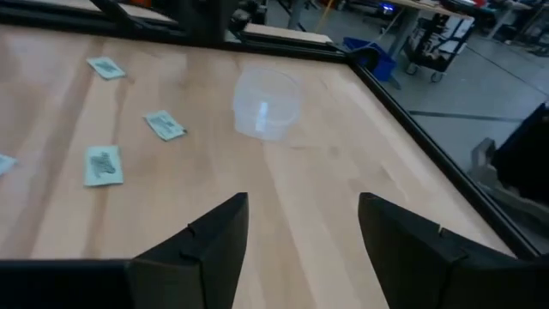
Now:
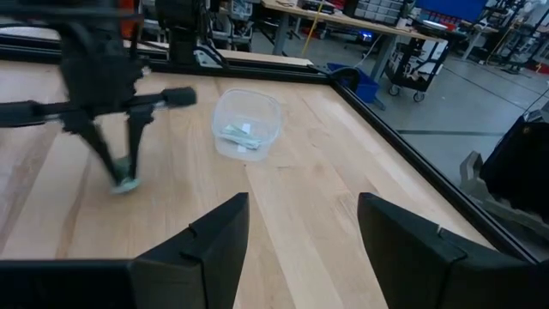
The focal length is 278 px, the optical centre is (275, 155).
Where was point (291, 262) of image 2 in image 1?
[304, 239]
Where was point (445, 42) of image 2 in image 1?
[471, 19]
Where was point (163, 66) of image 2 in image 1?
[181, 38]
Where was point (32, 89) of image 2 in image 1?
[54, 58]
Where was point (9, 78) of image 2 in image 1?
[34, 47]
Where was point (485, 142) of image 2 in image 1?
[500, 128]
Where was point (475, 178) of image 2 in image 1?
[486, 164]
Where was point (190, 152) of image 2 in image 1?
[210, 129]
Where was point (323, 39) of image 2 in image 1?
[341, 10]
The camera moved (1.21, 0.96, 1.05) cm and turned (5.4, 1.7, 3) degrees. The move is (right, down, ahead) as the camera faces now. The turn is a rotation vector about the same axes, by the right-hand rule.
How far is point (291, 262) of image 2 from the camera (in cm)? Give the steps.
Same point in image 1: (304, 239)
Lens distortion: small
Without the rotation = (304, 239) rotated by (-5.4, -1.7, -3) degrees = (302, 267)
Disparity in x = 302 - 291 = 11 px
Pixels from centre = 302 - 275 = 27 px
Depth = (focal length × move right - pixels from centre × move ahead) / disparity = (278 × 1.21 - 27 × 1.05) / 11 = (336.38 - 28.35) / 11 = 308.03 / 11 = 28.0 cm
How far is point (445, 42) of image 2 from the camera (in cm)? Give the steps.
Same point in image 1: (471, 19)
Lens distortion: small
Without the rotation = (471, 19) rotated by (-5.4, -1.7, -3) degrees = (445, 43)
Disparity in y = 43 - 42 = 1 px, too small to triangulate
Depth ≈ 293.6 cm
